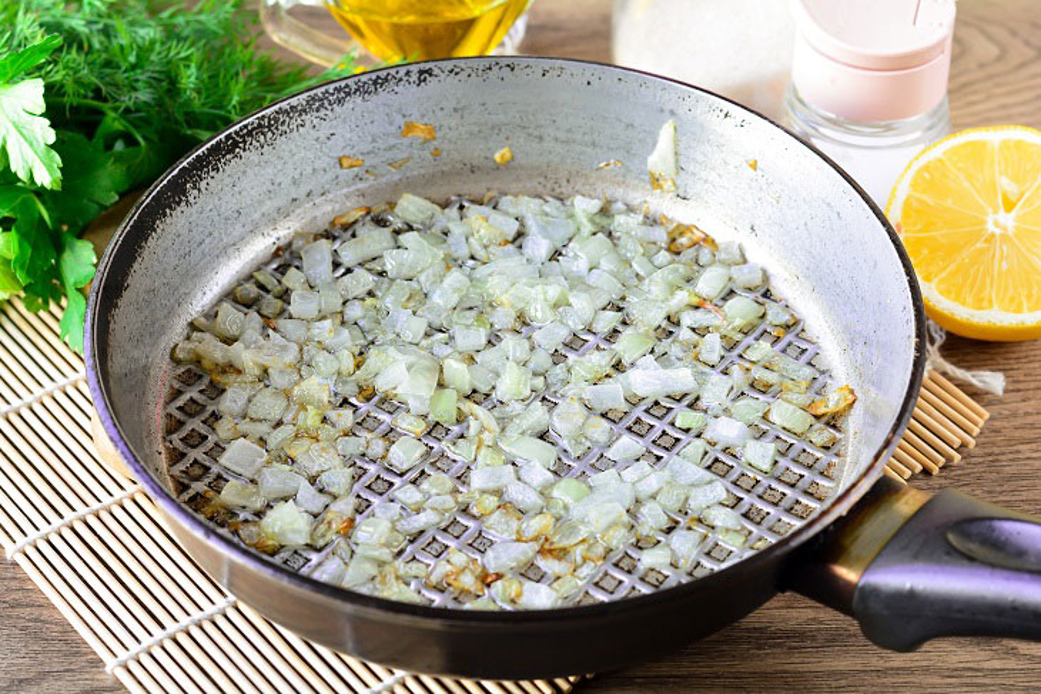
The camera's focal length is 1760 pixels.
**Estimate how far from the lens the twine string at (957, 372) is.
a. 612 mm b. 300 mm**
a.

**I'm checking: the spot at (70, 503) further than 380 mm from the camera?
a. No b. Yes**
b.

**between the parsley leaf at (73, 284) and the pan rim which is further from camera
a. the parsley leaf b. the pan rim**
a.

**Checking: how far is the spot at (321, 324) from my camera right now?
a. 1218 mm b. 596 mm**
b.

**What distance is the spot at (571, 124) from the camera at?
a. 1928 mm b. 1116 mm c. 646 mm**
c.

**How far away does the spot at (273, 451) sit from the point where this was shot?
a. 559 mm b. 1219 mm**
a.

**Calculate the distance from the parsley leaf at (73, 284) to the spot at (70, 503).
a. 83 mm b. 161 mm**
a.

